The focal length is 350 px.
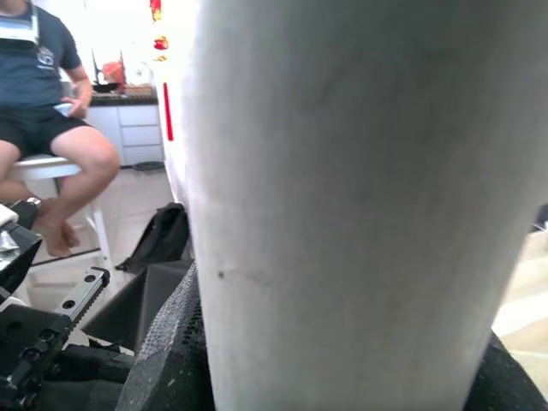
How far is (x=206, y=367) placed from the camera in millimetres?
63

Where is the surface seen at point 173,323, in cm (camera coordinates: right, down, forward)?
(-1.9, 2.3, 6.5)

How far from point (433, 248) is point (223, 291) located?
1.35 inches

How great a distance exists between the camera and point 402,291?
0.052m

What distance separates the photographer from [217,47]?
4.8cm

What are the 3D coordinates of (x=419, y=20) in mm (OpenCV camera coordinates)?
(17, -21, 41)

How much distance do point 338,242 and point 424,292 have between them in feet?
0.052

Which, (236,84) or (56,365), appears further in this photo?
(56,365)

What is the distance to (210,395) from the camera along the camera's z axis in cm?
6.3

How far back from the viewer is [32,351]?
0.151 meters

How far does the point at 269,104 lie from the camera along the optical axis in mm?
46

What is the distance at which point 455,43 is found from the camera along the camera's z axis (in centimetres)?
4.1

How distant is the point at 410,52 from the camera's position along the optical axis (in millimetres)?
42

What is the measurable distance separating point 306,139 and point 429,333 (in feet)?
0.123

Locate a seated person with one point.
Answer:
(43, 104)

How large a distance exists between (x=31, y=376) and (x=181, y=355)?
13.8 centimetres

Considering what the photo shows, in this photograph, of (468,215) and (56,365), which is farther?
(56,365)
